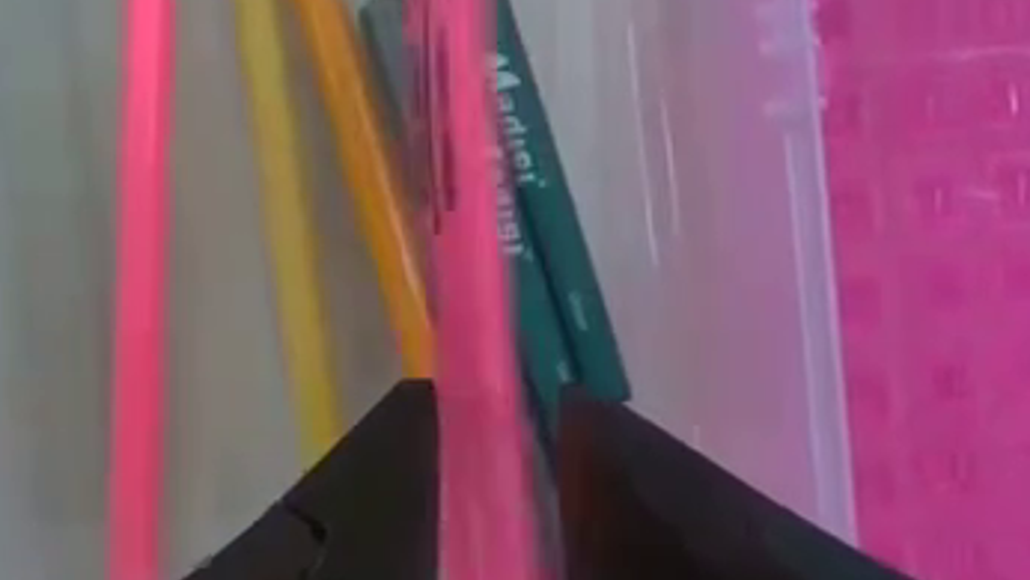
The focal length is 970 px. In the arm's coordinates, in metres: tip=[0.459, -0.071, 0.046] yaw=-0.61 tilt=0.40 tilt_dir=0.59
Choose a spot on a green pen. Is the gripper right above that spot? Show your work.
Green pen: pixel (528, 185)
Spot straight below the gripper: (430, 372)
Error right in the image ≈ 0.016 m
Error up in the image ≈ 0.029 m
Image right, in the arm's axes = (cos(yaw), sin(yaw)) = (cos(-0.61), sin(-0.61)) = (0.820, -0.573)
Image up, in the arm's axes = (-sin(yaw), cos(yaw)) = (0.573, 0.820)
Move = error right × image right + error up × image up = 0.016 × (0.820, -0.573) + 0.029 × (0.573, 0.820) = (0.030, 0.015) m
New position = tip + move = (0.459, -0.071) + (0.030, 0.015) = (0.489, -0.056) m
Length of the move = √(0.030² + 0.015²) = 0.034 m
Lined up (within 0.02 m)? 0.034 ≥ 0.02, so no
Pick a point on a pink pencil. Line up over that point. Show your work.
Pink pencil: pixel (141, 248)
Spot straight below the gripper: (430, 372)
Error right in the image ≈ -0.044 m
Error up in the image ≈ 0.019 m
Image right, in the arm's axes = (cos(yaw), sin(yaw)) = (cos(-0.61), sin(-0.61)) = (0.820, -0.573)
Image up, in the arm's axes = (-sin(yaw), cos(yaw)) = (0.573, 0.820)
Move = error right × image right + error up × image up = -0.044 × (0.820, -0.573) + 0.019 × (0.573, 0.820) = (-0.025, 0.041) m
New position = tip + move = (0.459, -0.071) + (-0.025, 0.041) = (0.434, -0.030) m
Length of the move = √((-0.025)² + 0.041²) = 0.048 m
Lined up already (within 0.02 m)? 0.048 ≥ 0.02, so no
